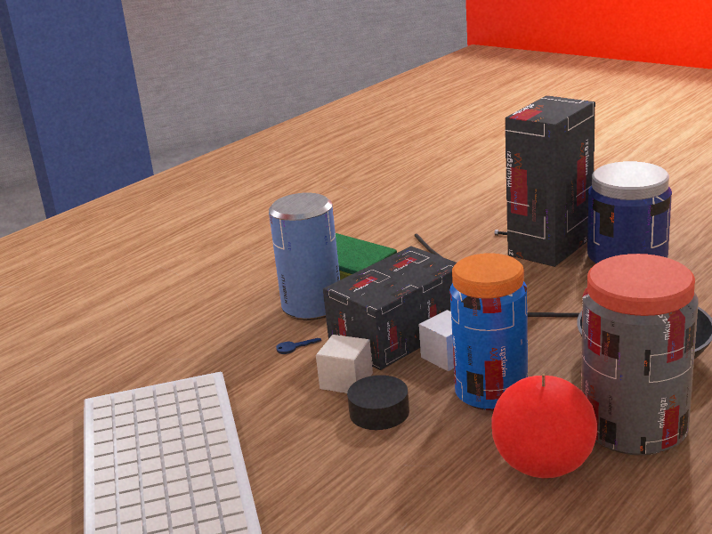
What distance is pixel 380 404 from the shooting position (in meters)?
0.851

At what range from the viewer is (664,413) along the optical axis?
77.0 cm

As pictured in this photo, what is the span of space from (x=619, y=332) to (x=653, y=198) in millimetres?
340

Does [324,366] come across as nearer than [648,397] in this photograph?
No

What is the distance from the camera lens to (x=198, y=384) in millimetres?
916

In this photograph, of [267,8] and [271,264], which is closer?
[271,264]

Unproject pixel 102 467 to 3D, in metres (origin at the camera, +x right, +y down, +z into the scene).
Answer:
(-0.209, 0.165, 0.813)

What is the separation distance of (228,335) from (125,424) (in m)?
0.189

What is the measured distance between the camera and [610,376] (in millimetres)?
767

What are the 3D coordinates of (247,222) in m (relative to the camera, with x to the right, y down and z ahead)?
(-0.143, -0.059, 1.302)

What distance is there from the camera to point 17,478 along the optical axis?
83.8 cm

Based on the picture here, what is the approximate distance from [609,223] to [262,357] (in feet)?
1.302

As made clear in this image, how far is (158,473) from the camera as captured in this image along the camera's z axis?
799 mm

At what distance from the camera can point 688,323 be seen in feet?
2.447

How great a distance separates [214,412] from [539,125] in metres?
0.459

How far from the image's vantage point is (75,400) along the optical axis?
94.2 cm

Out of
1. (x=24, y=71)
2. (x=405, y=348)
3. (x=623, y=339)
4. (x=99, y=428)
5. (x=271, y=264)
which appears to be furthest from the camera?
(x=24, y=71)

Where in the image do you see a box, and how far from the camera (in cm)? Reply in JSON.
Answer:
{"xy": [549, 178], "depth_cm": 106.4}
